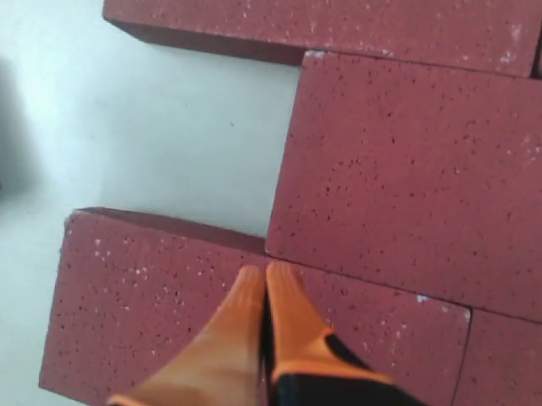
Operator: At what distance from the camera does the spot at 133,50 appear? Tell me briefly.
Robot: The camera sees the spot at 133,50 at a depth of 301 mm.
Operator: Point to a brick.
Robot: 162,296
